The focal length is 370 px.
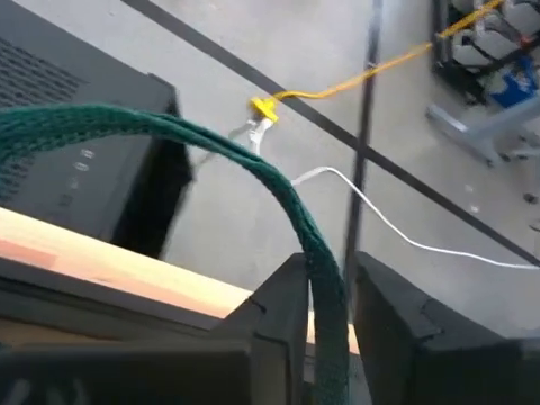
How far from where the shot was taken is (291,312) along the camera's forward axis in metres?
0.07

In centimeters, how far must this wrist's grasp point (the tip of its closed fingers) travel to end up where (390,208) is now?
163.9

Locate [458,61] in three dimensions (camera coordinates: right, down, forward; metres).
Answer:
(1.184, -0.886, 2.207)

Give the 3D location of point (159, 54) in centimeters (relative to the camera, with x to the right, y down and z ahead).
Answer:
(-36.8, -49.6, 125.6)

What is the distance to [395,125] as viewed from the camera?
1871 mm

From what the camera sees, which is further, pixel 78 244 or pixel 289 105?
pixel 289 105

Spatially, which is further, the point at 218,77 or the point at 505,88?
the point at 505,88

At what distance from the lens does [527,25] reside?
1941mm

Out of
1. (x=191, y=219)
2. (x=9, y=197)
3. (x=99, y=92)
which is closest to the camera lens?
(x=9, y=197)

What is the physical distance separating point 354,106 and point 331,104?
159 mm

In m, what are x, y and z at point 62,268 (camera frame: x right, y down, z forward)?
(-0.084, 0.027, 0.154)

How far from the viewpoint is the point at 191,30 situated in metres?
1.35

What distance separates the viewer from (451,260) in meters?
1.79

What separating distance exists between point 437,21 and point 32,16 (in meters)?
2.65

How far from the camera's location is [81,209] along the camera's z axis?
329 mm

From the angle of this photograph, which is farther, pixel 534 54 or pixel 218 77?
pixel 534 54

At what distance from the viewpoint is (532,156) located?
2.66 metres

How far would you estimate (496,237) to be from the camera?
209.8 centimetres

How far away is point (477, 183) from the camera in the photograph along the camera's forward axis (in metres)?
2.17

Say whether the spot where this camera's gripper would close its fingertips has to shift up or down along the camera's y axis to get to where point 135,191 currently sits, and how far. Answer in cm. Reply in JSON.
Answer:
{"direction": "up", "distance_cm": 3.0}

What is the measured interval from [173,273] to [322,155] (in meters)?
1.38

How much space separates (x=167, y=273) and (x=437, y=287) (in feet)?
5.69

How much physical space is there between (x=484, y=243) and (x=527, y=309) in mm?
490

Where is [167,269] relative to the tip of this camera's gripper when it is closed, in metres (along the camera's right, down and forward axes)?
(-0.069, 0.014, 0.076)

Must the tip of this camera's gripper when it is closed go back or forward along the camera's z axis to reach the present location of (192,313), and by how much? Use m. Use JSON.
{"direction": "forward", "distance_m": 0.062}

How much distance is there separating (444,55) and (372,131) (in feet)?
3.08

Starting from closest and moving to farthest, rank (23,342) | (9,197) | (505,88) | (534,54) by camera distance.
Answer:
(23,342)
(9,197)
(534,54)
(505,88)
